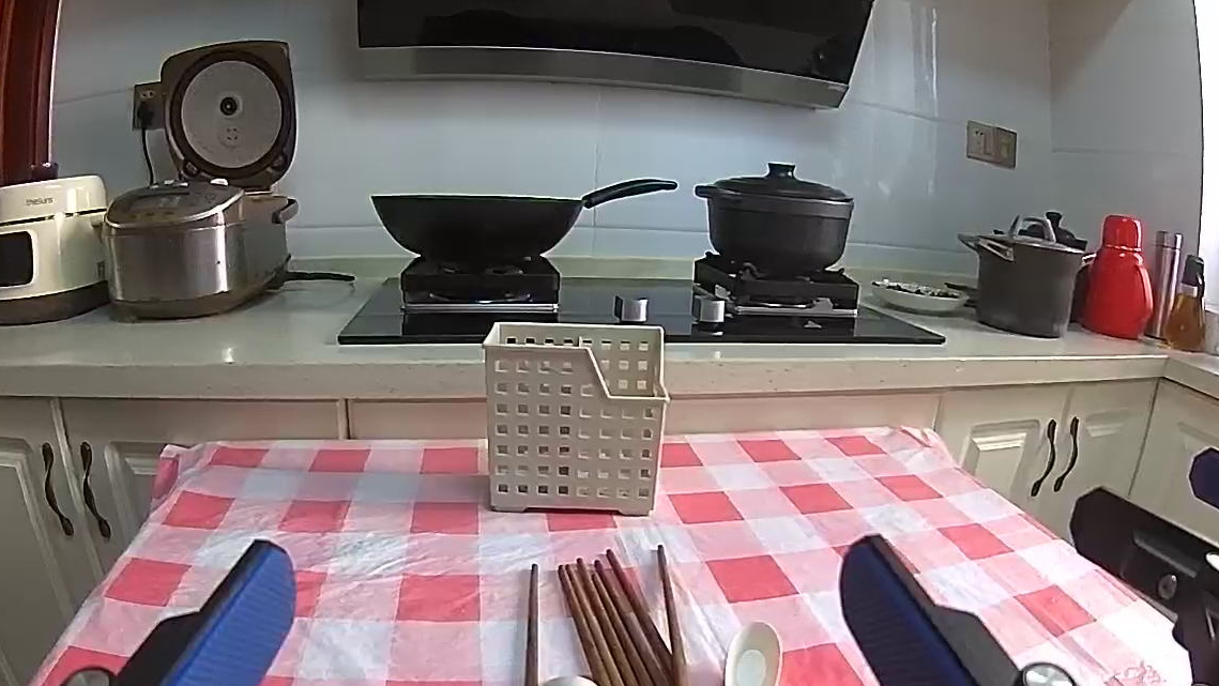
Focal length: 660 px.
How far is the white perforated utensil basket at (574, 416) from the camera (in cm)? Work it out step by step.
Actual size ≈ 14.5 cm
Edge pixels: (486, 417), (666, 422)
Size in the image = √((666 - 486)² + (422 - 417)²) = 180 px
Distance from the camera = focal length × actual size / size in the image = 660 × 14.5 / 180 = 53.2 cm
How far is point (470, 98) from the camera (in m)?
1.151
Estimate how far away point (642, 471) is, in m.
0.545
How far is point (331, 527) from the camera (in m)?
0.510
